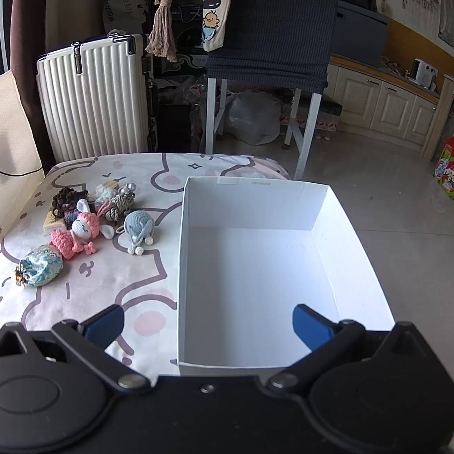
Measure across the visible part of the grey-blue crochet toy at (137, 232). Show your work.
Real size ≈ 5.2 cm
Endpoints: (126, 235), (154, 230)
Size in the image = √((154 - 126)² + (235 - 230)²) = 28 px
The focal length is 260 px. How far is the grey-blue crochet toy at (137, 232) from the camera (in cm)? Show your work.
Distance from the camera = focal length · real size / size in the image = 260 · 5.2 / 28 = 48.3 cm
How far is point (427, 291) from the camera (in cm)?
62.5
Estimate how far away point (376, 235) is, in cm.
78.9
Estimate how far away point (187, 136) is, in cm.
96.9
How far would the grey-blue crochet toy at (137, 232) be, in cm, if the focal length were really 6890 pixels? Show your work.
Distance from the camera = focal length · real size / size in the image = 6890 · 5.2 / 28 = 1279.6 cm
